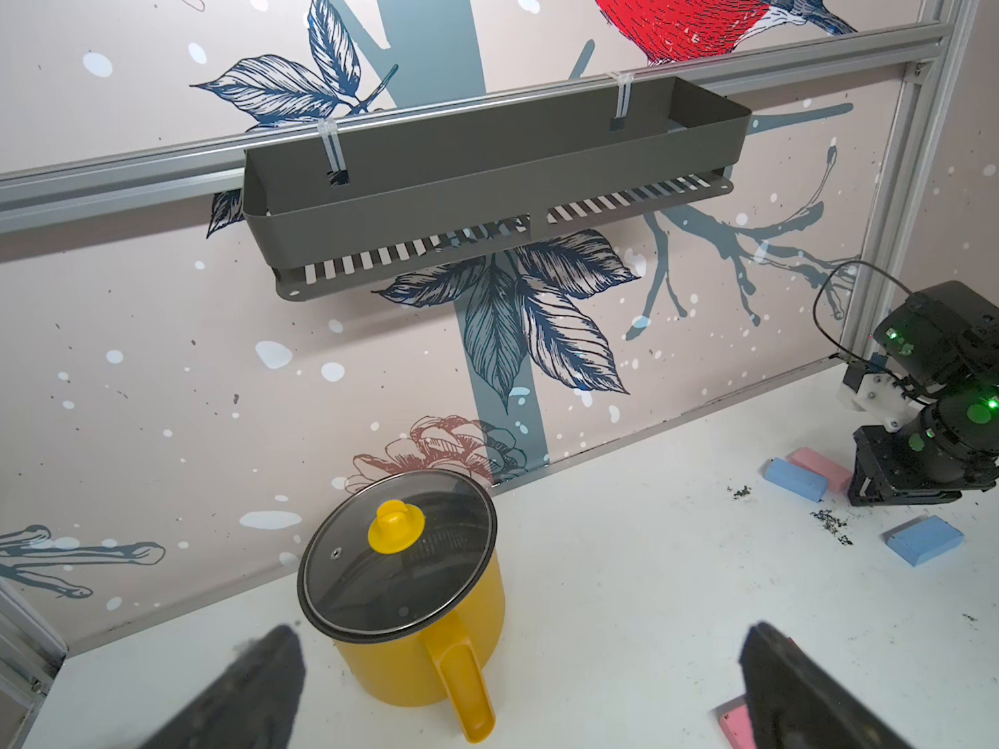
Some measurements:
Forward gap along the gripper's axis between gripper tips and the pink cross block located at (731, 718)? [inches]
I'd say 5.5 in.
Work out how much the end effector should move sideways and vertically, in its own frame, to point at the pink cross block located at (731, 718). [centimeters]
It's 16.7 cm to the right and 28.4 cm down in the gripper's frame.
